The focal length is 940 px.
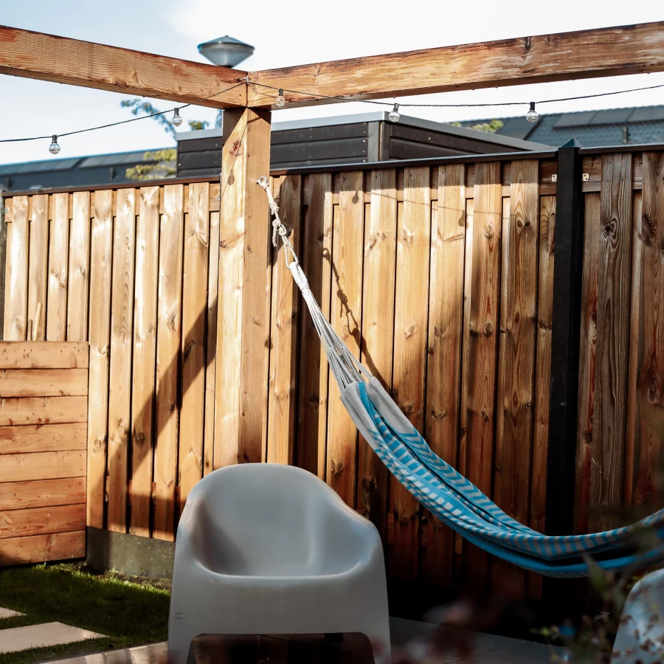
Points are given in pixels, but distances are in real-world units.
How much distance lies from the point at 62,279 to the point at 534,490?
2.49 meters

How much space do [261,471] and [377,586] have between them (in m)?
0.64

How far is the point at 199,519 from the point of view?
2871 millimetres

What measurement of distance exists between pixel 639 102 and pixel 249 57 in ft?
35.0

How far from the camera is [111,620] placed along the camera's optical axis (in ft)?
11.3

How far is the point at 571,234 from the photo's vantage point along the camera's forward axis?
3.11m

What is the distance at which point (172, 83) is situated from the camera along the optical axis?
3184mm

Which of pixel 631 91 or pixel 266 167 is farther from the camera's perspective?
pixel 266 167

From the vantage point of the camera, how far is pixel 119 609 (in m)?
3.61

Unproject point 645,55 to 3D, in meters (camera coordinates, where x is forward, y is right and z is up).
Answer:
(2.70, 0.90, 0.79)

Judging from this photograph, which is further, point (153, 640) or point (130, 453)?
point (130, 453)

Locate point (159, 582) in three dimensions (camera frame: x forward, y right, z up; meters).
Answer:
(4.05, -0.74, -1.08)

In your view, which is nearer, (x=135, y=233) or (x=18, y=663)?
(x=18, y=663)

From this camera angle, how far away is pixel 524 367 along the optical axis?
3256 millimetres

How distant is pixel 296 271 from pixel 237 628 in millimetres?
1351

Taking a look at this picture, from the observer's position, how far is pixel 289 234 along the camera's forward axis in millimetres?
3842

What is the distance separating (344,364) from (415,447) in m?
0.38

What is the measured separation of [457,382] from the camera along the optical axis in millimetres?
3396

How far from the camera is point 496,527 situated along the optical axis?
111 inches

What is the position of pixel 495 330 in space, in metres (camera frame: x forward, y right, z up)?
(3.32, 0.58, 0.01)

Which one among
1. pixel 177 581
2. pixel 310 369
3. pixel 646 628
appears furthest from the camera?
pixel 310 369

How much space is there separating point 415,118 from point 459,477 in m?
2.33

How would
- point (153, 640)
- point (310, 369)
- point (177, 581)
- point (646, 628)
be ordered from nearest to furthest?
point (646, 628), point (177, 581), point (153, 640), point (310, 369)
